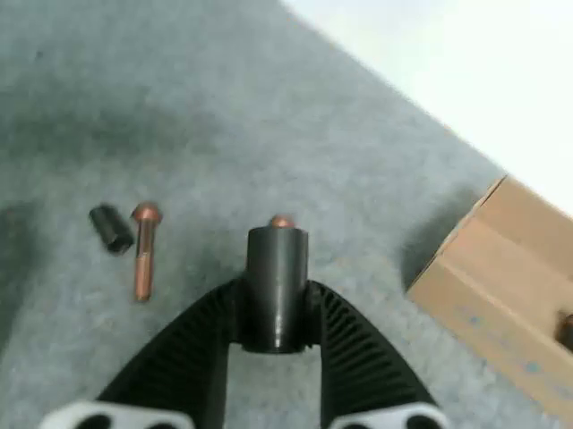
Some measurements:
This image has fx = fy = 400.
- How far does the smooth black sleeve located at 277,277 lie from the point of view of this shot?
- about 11.4 centimeters
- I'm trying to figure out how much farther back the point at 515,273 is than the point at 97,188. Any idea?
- about 5.2 centimeters
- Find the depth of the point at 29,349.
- about 22.0 centimeters
